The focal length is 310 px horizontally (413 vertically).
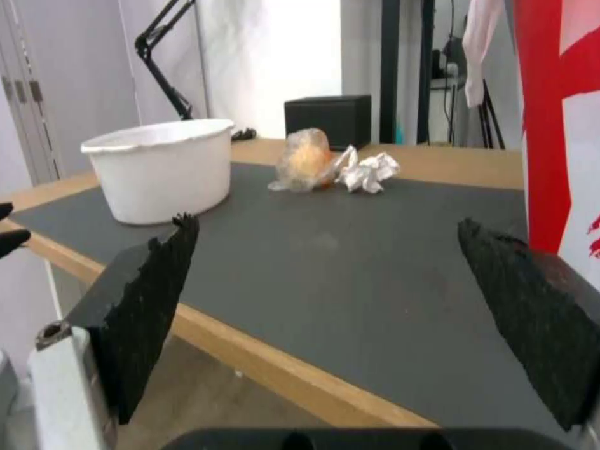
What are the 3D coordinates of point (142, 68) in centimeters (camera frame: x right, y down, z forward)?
(-64.2, -47.8, 125.4)

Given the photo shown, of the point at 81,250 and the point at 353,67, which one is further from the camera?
the point at 353,67

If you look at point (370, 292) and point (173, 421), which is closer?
point (370, 292)

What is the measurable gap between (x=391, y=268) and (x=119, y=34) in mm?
1363

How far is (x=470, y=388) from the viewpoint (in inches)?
7.72

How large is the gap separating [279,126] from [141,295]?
3.185 feet

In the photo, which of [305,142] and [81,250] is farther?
[305,142]

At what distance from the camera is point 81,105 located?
3.598 feet

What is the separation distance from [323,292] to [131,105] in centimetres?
131.2

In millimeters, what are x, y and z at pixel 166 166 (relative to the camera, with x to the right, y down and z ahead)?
(-186, -61, 430)

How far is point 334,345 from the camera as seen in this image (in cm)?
23.8

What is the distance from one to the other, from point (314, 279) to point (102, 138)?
0.43 metres

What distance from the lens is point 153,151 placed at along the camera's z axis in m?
0.41

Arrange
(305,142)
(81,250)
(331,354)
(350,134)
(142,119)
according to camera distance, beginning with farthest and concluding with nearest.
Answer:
(142,119), (350,134), (305,142), (81,250), (331,354)

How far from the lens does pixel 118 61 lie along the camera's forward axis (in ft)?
4.03

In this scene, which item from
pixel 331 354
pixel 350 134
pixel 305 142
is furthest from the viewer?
pixel 350 134

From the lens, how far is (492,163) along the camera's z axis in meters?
0.61

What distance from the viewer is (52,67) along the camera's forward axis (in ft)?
3.30

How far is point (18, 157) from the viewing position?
36.18 inches

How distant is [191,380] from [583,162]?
4.897ft

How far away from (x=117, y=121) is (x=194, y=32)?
44.2cm

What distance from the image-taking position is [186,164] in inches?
17.43

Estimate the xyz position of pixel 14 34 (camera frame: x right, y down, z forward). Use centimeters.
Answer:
(-83.3, -41.6, 90.5)
